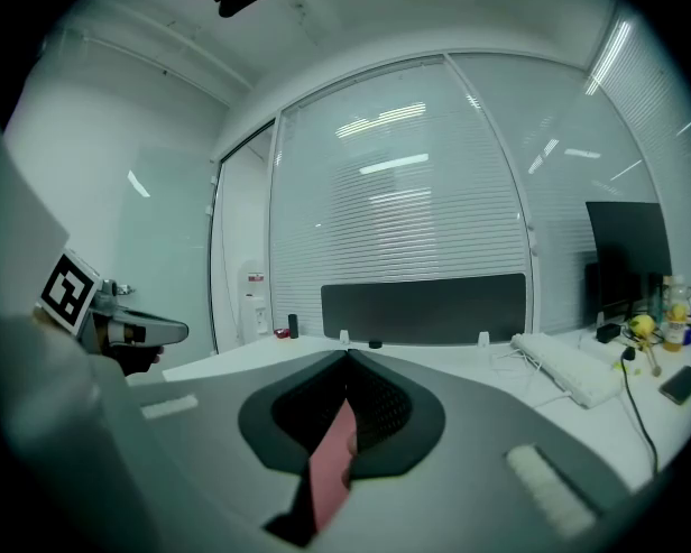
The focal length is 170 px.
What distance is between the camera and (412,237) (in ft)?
2.021

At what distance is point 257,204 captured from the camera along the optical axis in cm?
215.7

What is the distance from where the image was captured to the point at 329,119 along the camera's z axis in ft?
2.548

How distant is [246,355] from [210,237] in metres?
1.405

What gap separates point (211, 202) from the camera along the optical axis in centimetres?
136.0

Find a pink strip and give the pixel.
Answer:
[325, 470]

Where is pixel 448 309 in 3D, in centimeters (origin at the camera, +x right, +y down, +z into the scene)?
(35.5, 11.6, 53.3)

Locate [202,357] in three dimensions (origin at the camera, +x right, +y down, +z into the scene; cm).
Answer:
(-134.1, 77.6, 125.3)

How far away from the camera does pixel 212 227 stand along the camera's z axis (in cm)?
139.2

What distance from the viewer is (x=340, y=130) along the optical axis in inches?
29.34

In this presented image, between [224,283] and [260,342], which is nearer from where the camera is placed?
[260,342]

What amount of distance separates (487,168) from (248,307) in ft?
7.788

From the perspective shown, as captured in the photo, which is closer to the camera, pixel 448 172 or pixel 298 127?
pixel 448 172

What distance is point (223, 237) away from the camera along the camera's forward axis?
5.759ft

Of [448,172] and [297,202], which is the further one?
[297,202]

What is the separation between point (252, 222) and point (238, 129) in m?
1.184

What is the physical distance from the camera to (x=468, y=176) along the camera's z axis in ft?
1.674

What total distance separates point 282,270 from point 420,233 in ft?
2.342
